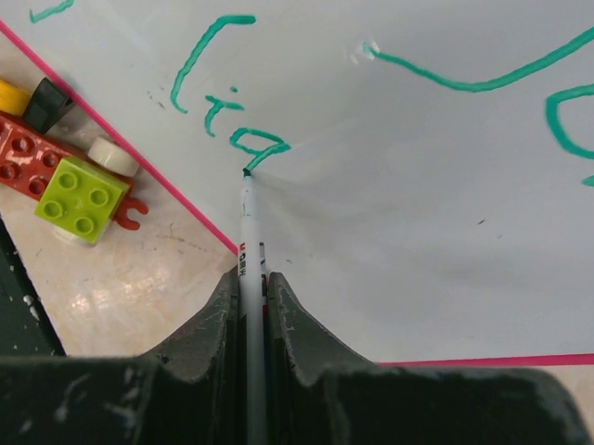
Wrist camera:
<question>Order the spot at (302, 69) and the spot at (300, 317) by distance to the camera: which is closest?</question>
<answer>Measured from the camera, the closer of the spot at (302, 69) and the spot at (300, 317) is the spot at (300, 317).</answer>
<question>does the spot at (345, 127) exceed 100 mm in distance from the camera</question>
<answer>yes</answer>
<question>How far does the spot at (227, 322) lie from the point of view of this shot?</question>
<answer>Relative to the camera, the spot at (227, 322) sits at a depth of 91 mm.</answer>
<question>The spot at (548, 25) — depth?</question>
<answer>Along the camera's viewing axis, the spot at (548, 25) is 103 mm out.</answer>
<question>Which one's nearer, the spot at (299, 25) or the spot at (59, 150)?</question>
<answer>Of the spot at (299, 25) and the spot at (59, 150), nearest the camera position is the spot at (299, 25).</answer>
